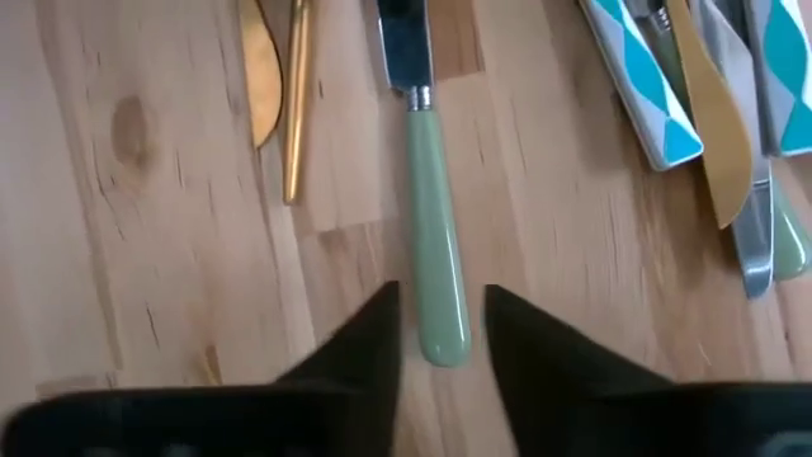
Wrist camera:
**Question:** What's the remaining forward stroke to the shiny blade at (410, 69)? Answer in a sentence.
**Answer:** To be level with the shiny blade at (410, 69), the gripper must still advance 0.073 metres.

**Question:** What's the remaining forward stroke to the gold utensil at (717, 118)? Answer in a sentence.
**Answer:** To be level with the gold utensil at (717, 118), the gripper must still advance 0.048 metres.

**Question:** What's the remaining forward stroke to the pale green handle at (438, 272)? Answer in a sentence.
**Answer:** To be level with the pale green handle at (438, 272), the gripper must still advance 0.046 metres.

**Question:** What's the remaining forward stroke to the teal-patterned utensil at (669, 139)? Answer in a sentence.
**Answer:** To be level with the teal-patterned utensil at (669, 139), the gripper must still advance 0.044 metres.

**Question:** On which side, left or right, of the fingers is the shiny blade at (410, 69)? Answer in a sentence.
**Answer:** For alignment with the shiny blade at (410, 69), the direction of travel is left.

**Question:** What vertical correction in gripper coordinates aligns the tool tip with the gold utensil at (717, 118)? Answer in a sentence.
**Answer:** The up/down offset of the gold utensil at (717, 118) from the tool axis, in the end effector's frame, is 0.042 metres up.

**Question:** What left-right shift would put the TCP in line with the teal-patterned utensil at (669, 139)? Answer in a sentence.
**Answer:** The lateral move that lines the hand up with the teal-patterned utensil at (669, 139) is 0.076 metres right.

